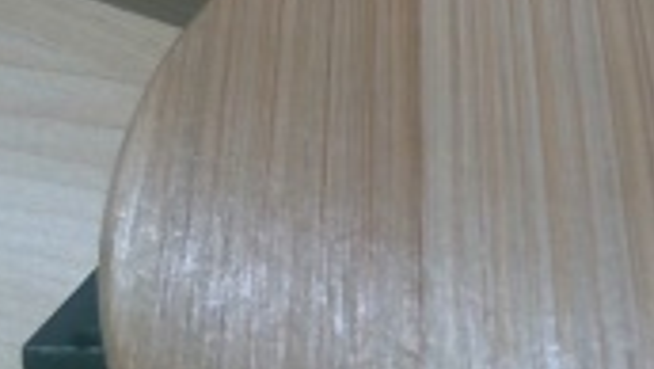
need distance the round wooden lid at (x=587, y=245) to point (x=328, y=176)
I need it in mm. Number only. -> 17
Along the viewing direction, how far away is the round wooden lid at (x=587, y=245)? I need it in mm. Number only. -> 51
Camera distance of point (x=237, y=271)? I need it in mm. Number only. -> 53
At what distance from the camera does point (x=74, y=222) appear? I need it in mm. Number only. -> 196
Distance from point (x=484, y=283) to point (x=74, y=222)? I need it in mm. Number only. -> 159
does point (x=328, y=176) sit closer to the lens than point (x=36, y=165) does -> Yes.
